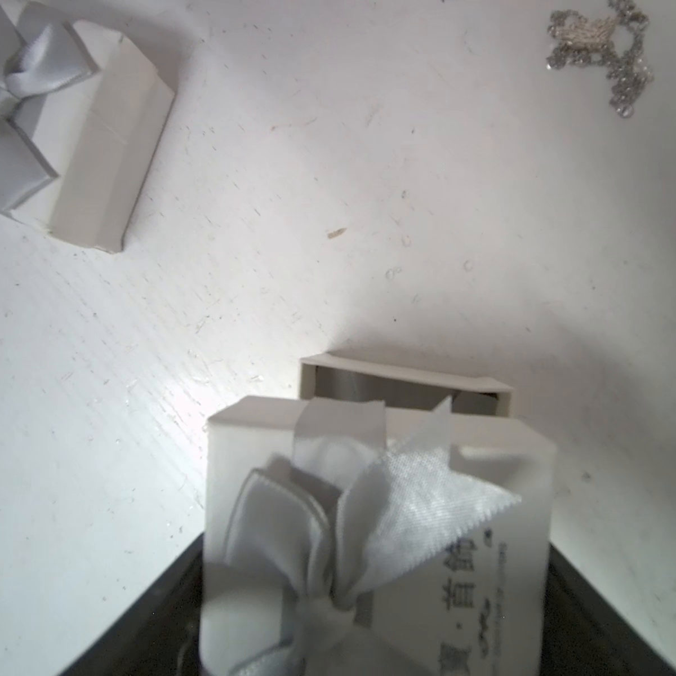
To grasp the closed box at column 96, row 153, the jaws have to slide left.
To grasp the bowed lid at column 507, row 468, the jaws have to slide right.
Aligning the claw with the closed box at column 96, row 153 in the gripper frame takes 4.1 in to the left and 3.2 in up.
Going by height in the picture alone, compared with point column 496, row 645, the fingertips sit higher.
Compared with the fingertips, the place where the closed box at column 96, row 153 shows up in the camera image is higher.
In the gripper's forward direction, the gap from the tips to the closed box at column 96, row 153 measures 3.6 in.
